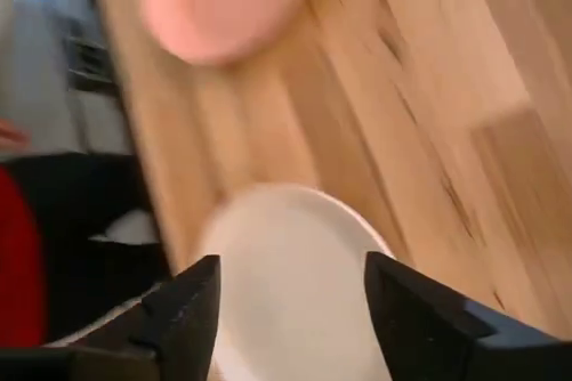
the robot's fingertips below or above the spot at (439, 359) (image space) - above
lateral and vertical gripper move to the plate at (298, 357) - right 1 in, then down 6 in
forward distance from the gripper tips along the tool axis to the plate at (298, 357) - 5 in
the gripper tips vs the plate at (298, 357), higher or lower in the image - higher
